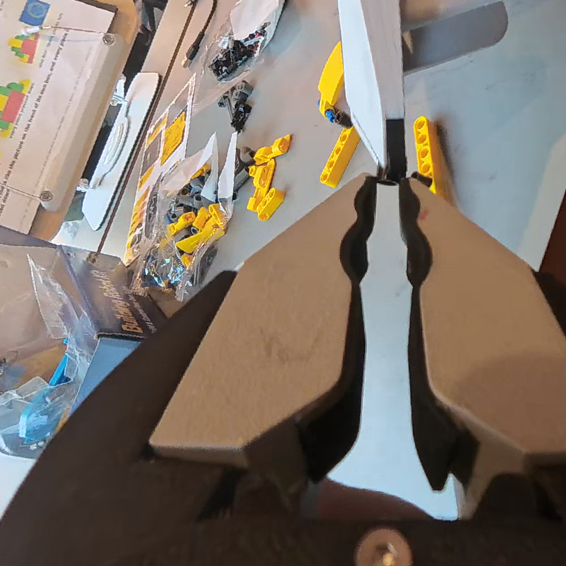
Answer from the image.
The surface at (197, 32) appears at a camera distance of 579 mm.
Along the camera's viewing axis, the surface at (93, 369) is 351 mm out.
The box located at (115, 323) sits 366 mm from the camera.
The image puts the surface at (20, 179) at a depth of 601 mm.
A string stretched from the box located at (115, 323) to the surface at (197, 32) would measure 391 mm.
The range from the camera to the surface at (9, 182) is 601 mm.
